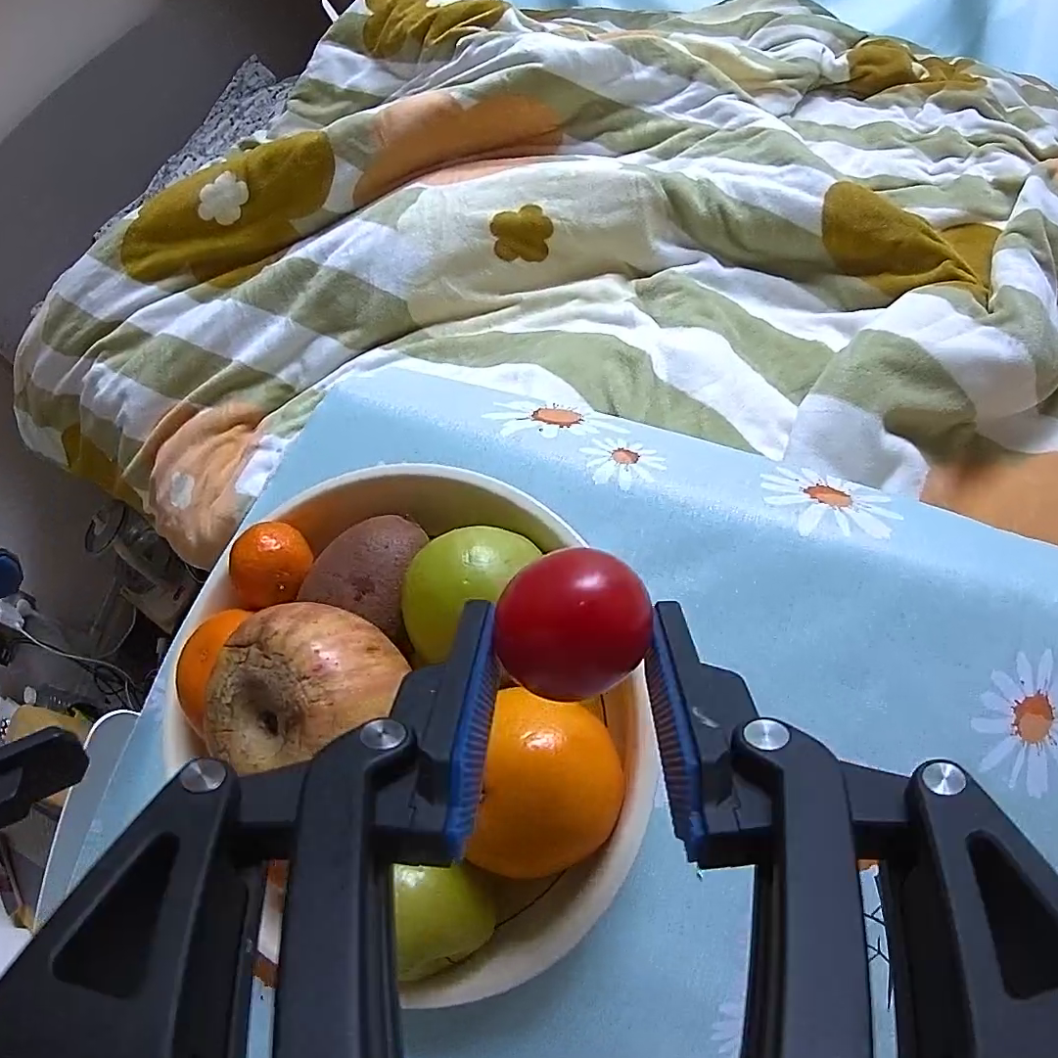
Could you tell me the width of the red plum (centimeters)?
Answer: 2.9 centimeters
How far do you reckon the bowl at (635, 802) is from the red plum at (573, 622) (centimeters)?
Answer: 8.5 centimeters
